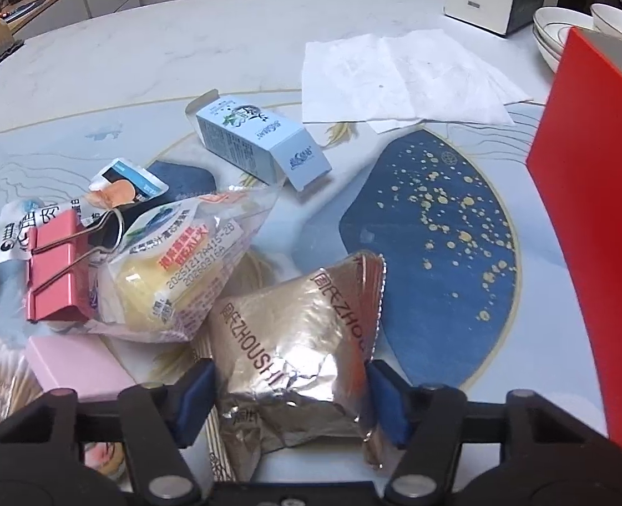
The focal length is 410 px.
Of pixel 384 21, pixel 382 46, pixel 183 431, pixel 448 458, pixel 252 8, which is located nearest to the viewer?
pixel 448 458

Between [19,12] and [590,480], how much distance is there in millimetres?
1016

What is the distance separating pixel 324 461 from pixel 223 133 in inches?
7.62

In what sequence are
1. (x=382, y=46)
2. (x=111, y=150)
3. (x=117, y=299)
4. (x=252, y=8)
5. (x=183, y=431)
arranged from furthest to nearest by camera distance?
(x=252, y=8) > (x=382, y=46) > (x=111, y=150) > (x=117, y=299) > (x=183, y=431)

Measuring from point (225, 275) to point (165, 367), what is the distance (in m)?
0.06

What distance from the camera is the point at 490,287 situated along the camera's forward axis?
0.20 meters

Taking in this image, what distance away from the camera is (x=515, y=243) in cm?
21.9

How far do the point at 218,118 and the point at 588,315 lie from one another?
0.805 ft

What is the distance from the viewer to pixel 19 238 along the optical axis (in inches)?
7.64

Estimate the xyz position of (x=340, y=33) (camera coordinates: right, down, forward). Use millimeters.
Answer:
(33, -231, 392)

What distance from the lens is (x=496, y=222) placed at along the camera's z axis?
229mm

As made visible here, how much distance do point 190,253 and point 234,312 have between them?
0.03 metres

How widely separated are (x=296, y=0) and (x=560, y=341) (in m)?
0.49

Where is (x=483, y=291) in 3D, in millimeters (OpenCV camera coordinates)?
(89, 19, 201)

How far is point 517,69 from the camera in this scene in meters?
0.35

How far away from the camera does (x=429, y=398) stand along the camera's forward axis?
92mm

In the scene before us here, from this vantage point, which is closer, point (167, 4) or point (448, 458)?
point (448, 458)

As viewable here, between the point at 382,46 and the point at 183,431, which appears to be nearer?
the point at 183,431

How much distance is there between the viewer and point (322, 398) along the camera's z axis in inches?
4.52

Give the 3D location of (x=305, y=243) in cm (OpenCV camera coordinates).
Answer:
(-0.3, -0.5, 22.5)

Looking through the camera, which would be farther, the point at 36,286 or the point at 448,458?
the point at 36,286

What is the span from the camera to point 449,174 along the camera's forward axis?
254mm

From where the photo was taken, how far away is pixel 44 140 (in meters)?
0.31
